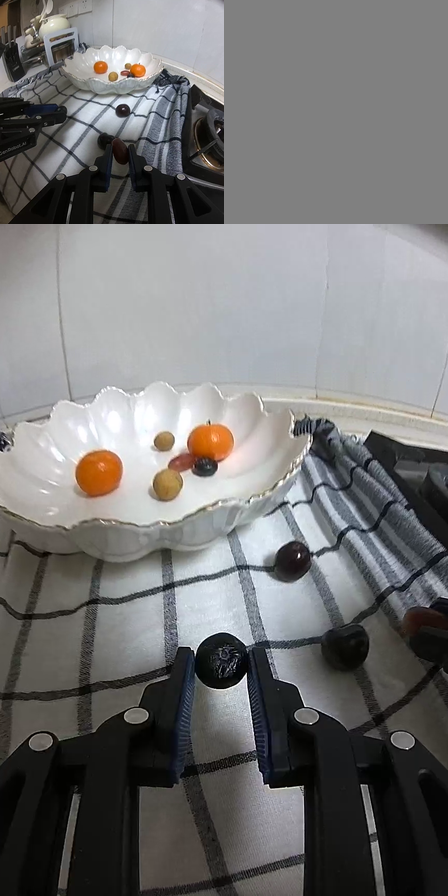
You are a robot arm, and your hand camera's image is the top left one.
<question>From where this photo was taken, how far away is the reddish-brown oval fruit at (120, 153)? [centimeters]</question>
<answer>About 10.6cm.</answer>
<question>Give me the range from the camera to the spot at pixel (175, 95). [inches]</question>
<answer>Close to 10.0in.</answer>
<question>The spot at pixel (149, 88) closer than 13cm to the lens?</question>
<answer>no</answer>
